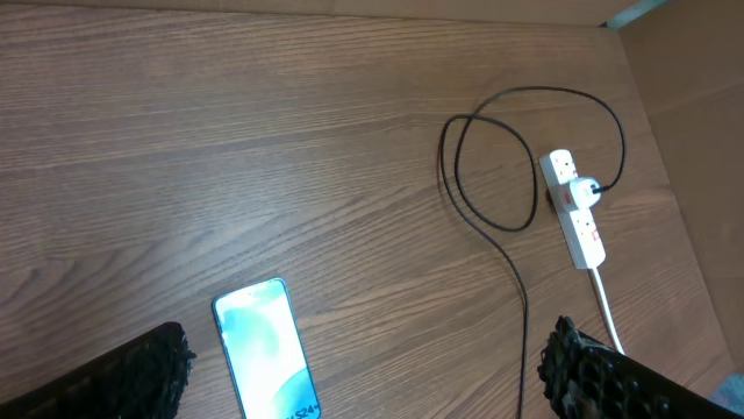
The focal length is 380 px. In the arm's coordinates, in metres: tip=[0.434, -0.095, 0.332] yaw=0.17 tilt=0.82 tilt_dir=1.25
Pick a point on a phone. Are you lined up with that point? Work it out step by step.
Phone: at (270, 371)
Where the gripper would land, going straight down: (223, 312)
Error right in the picture ≈ 0.052 m
Error up in the picture ≈ -0.061 m
Picture right, in the arm's axes = (cos(yaw), sin(yaw)) = (cos(0.17), sin(0.17)) = (0.986, 0.169)
Picture up, in the arm's axes = (-sin(yaw), cos(yaw)) = (-0.169, 0.986)
Move = error right × picture right + error up × picture up = 0.052 × (0.986, 0.169) + (-0.061) × (-0.169, 0.986) = (0.062, -0.051) m
New position = tip + move = (0.434, -0.095) + (0.062, -0.051) = (0.496, -0.146) m
Length of the move = √(0.062² + (-0.051)²) = 0.080 m
Lined up (within 0.02 m)? 0.080 ≥ 0.02, so no
